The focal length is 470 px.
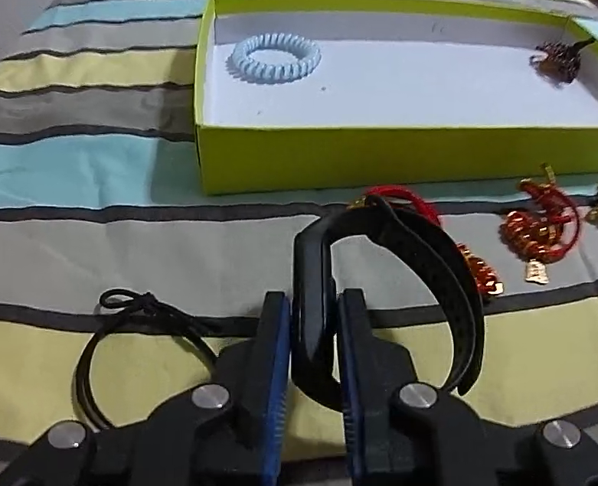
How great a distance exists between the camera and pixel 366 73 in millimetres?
265

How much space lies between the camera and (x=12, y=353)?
0.14 meters

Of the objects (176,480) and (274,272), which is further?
(274,272)

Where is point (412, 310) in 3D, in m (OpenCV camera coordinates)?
(0.040, 0.024, 0.163)

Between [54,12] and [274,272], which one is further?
[54,12]

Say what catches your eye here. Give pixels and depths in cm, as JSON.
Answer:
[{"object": "black wristband", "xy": [399, 285], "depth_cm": 17.0}]

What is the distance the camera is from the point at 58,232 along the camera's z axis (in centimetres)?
17.5

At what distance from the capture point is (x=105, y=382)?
137mm

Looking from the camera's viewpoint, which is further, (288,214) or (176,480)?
(288,214)

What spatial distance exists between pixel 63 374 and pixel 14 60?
0.25 meters

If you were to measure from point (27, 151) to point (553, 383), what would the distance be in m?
0.25

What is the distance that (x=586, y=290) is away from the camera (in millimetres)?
169

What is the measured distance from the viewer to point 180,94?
243 mm

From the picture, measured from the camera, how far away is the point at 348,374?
8.9 centimetres

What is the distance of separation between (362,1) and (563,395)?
0.854 feet

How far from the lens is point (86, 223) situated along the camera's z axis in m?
0.18

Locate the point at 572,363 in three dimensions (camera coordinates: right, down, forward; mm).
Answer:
(98, 47, 147)

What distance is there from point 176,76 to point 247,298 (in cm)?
15.8
